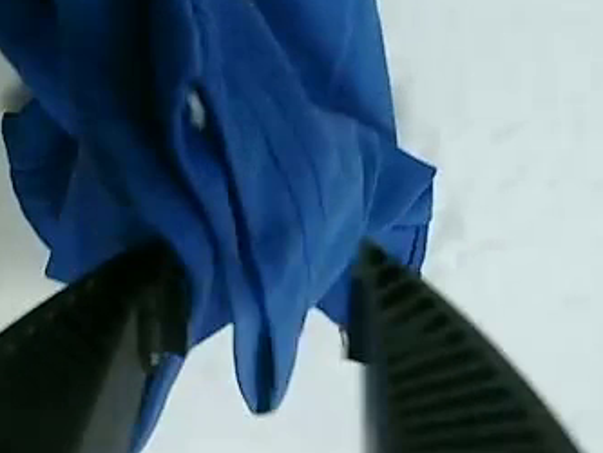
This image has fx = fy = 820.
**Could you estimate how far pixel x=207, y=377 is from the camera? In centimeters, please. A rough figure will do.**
24 cm

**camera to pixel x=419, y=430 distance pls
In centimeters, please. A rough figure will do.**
9 cm

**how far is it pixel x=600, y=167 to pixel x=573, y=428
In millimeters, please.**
80 mm

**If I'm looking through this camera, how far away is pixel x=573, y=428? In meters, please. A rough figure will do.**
0.27 m

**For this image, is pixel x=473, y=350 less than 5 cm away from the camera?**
no

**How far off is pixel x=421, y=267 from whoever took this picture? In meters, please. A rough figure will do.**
0.24 m

